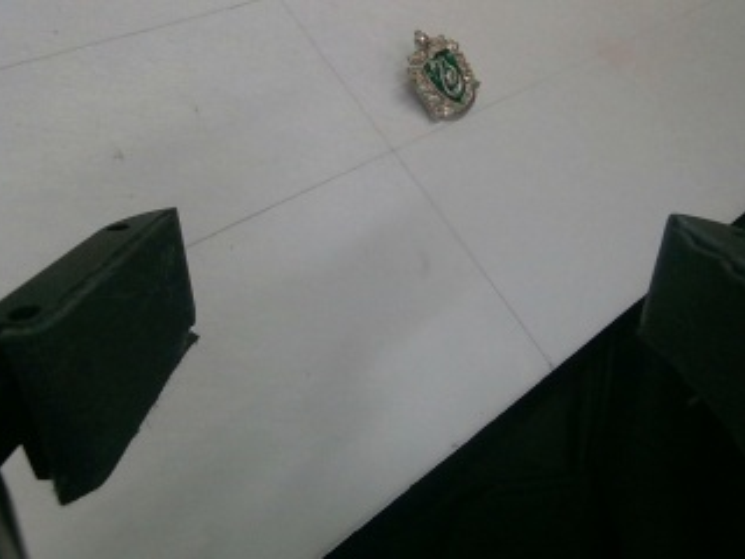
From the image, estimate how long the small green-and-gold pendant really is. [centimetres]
4.1
